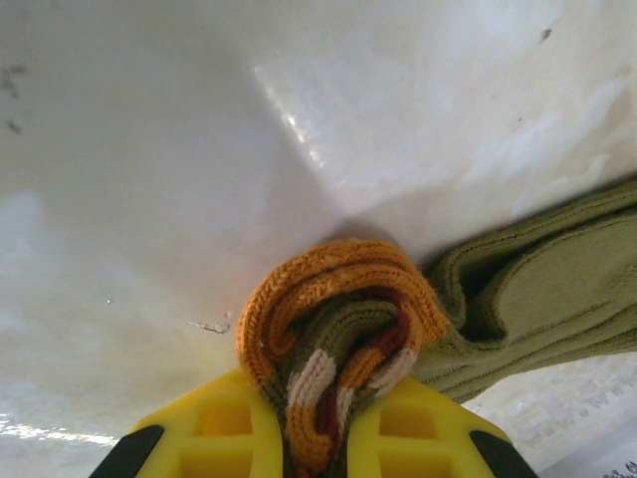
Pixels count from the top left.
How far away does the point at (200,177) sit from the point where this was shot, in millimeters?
The point at (200,177) sits 61 millimeters from the camera.

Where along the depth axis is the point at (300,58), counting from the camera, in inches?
In camera coordinates, the point at (300,58) has a depth of 2.1 inches.

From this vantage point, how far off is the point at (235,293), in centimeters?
The point at (235,293) has a depth from the camera of 8.1 centimeters.

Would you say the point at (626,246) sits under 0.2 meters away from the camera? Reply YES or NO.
YES

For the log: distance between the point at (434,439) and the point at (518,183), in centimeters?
The vector from the point at (434,439) to the point at (518,183) has a length of 6.1 centimeters.

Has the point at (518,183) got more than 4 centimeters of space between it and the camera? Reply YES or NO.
YES

